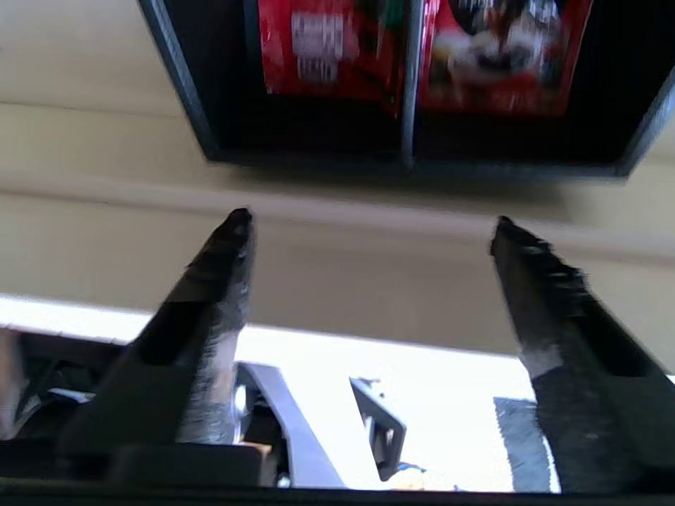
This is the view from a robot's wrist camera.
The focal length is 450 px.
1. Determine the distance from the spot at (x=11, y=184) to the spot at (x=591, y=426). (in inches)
About 10.1 in
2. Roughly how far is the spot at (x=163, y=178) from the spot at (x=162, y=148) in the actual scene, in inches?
About 1.1 in
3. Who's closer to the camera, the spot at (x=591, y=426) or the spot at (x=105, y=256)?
The spot at (x=591, y=426)
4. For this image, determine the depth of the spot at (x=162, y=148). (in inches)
About 9.2 in
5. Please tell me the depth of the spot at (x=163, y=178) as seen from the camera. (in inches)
About 8.6 in
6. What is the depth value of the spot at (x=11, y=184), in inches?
About 8.6 in
